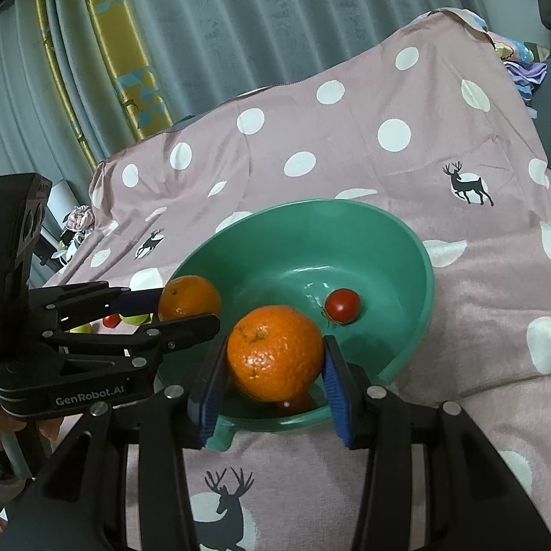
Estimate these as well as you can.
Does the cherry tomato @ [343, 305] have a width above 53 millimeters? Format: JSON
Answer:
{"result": false}
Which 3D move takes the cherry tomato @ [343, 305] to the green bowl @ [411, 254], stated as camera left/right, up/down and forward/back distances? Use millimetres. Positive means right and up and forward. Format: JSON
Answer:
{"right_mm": 38, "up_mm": 39, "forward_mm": -46}
